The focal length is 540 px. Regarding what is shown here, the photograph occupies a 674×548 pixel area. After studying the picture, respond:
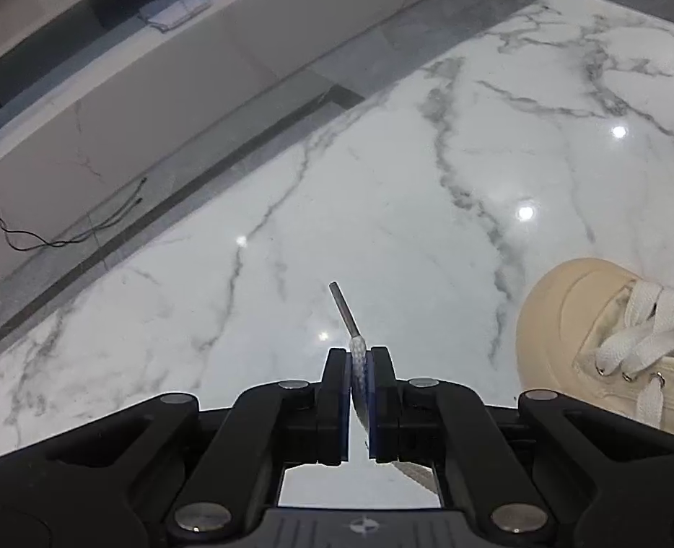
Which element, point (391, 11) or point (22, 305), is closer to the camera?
point (22, 305)

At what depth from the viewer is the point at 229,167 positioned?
136.6 centimetres

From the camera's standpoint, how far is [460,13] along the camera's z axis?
1496 millimetres

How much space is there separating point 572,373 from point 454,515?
24.5 centimetres

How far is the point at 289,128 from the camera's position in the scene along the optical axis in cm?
137.8

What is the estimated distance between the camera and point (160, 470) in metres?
0.080

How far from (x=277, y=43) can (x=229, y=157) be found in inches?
15.03

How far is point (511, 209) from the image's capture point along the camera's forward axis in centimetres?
43.3

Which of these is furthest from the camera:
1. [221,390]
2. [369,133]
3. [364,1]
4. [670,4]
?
[364,1]

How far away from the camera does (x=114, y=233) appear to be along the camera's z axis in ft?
4.437

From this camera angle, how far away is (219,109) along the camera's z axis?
4.880 feet

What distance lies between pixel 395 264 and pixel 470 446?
35.3 centimetres

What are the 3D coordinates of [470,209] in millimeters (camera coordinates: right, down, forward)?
(114, -55, 448)

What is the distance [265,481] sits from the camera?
0.263ft

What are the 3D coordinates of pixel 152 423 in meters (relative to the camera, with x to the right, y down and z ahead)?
(-0.034, 0.028, 0.094)

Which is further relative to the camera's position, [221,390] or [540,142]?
[540,142]

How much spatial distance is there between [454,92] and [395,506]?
0.433m

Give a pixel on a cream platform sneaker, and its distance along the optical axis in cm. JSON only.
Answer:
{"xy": [661, 358], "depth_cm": 23.0}
